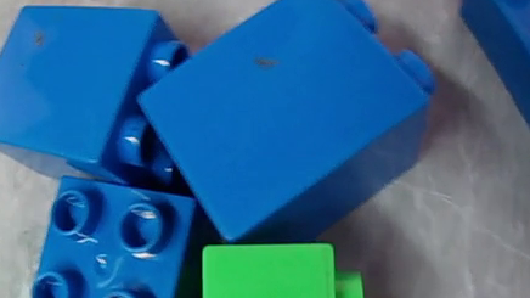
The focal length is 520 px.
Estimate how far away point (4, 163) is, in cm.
12.4
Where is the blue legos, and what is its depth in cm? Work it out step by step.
Position in the image: (289, 118)
Edges: (192, 189), (389, 52)
Span in the image = √((389 - 192)² + (189 - 52)²) = 240 px
True span ≈ 3.8 cm
Depth = focal length × true span / span in the image = 520 × 3.8 / 240 = 8.2 cm
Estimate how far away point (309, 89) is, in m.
0.079
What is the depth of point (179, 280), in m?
0.088
